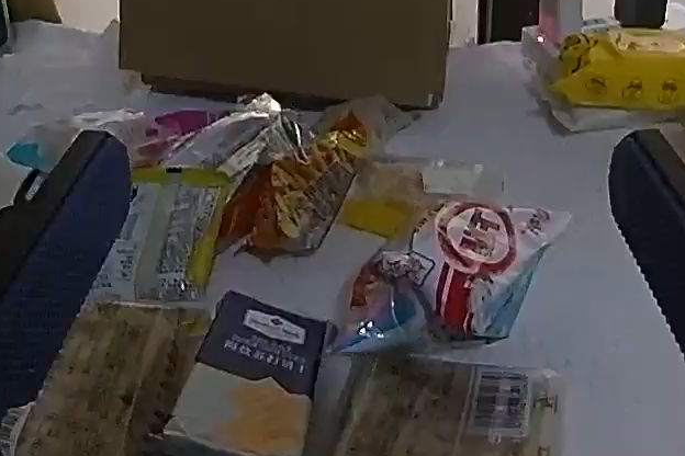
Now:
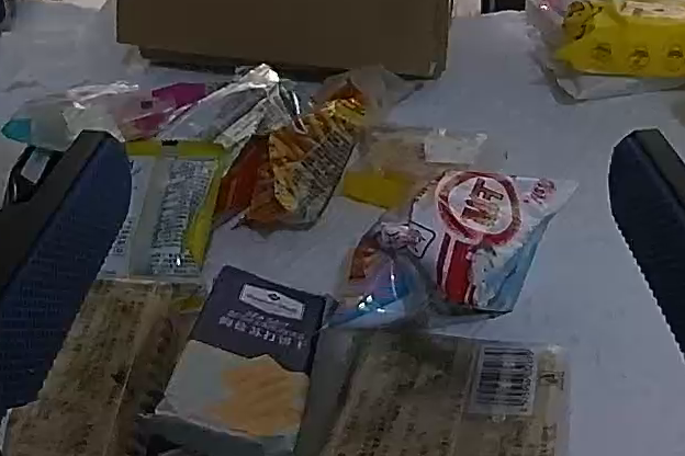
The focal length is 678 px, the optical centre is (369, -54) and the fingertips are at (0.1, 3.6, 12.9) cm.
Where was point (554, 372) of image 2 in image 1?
[549, 396]
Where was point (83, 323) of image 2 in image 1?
[91, 345]
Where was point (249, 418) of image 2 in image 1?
[256, 438]
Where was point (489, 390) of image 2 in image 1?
[485, 413]
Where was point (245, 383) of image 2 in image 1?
[251, 405]
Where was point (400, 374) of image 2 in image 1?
[400, 397]
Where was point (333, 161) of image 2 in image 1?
[334, 191]
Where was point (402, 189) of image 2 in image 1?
[402, 218]
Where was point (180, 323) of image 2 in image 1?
[186, 347]
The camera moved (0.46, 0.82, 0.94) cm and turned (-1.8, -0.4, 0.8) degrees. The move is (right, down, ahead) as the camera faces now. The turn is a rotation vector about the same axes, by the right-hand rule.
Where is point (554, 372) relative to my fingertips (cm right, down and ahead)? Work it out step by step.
Match in image 1: (549, 396)
Lens distortion: too large to triangulate
Estimated depth ≈ 22.8 cm
Right of the camera ≈ 7.5 cm
Down from the camera ≈ 17.3 cm
Offset = (right, down, depth) − fingertips = (7.5, 17.3, 22.8) − (0.1, 3.6, 12.9) = (7.4, 13.7, 9.9) cm
If I closed now, would that point be between the fingertips? no
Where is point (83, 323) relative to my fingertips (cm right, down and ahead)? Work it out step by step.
Match in image 1: (91, 345)
Lens distortion: noticeable, but triangulation still works here
Without the rotation = (91, 345) rotated by (1.8, 0.4, -0.8) degrees = (107, 319)
Parallax in x = 107 − 83 = 24 px
Pixels from centre = 107 − 369 = -262 px
Depth = (focal length × move right − pixels from centre × move ahead) / parallax = (678 × 0.46 − (-262) × 0.94) / 24 = (311.88 − (-246.28)) / 24 = 558.16 / 24 = 23.3 cm
Right of the camera ≈ -12.0 cm
Down from the camera ≈ 15.9 cm
Offset = (right, down, depth) − fingertips = (-12.0, 15.9, 23.3) − (0.1, 3.6, 12.9) = (-12.1, 12.3, 10.4) cm
If I closed now, would that point be between the fingertips? no
